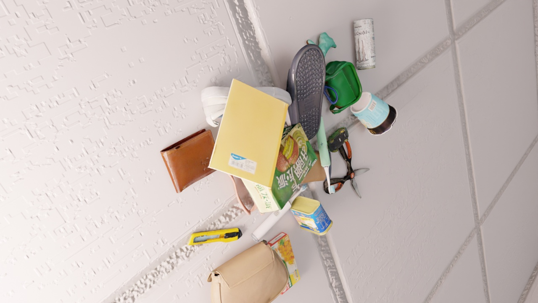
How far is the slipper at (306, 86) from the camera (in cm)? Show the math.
Edge pixels: (317, 45), (309, 140)
Actual size across the view ~ 24.9 cm
Apparent size = sqrt((317 - 309)**2 + (140 - 45)**2) = 95 px
Focal length ~ 390 px
Depth = focal length * actual size / apparent size = 390 * 24.9 / 95 = 102.2 cm
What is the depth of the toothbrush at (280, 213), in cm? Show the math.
Edge pixels: (306, 184), (253, 239)
Actual size across the view ~ 20.7 cm
Apparent size = sqrt((306 - 253)**2 + (239 - 184)**2) = 76 px
Depth = focal length * actual size / apparent size = 390 * 20.7 / 76 = 106.2 cm
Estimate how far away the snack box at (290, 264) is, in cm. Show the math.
Edge pixels: (277, 235), (291, 287)
Actual size across the view ~ 14.8 cm
Apparent size = sqrt((291 - 277)**2 + (287 - 235)**2) = 54 px
Depth = focal length * actual size / apparent size = 390 * 14.8 / 54 = 106.9 cm
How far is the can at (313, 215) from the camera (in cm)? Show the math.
Edge pixels: (298, 196), (323, 235)
Actual size across the view ~ 12.6 cm
Apparent size = sqrt((323 - 298)**2 + (235 - 196)**2) = 46 px
Depth = focal length * actual size / apparent size = 390 * 12.6 / 46 = 106.8 cm
